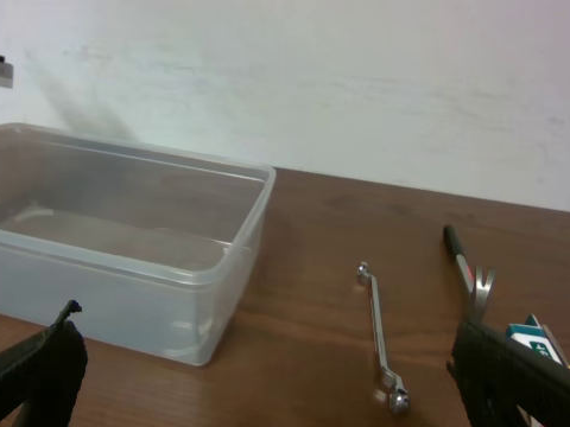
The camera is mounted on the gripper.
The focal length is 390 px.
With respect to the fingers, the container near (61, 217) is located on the left.
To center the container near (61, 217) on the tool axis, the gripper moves 24.3 cm to the left and 12.3 cm down.
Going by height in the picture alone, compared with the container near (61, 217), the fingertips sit lower.
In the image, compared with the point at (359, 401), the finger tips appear higher.
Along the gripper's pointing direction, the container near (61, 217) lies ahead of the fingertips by 33.6 cm.
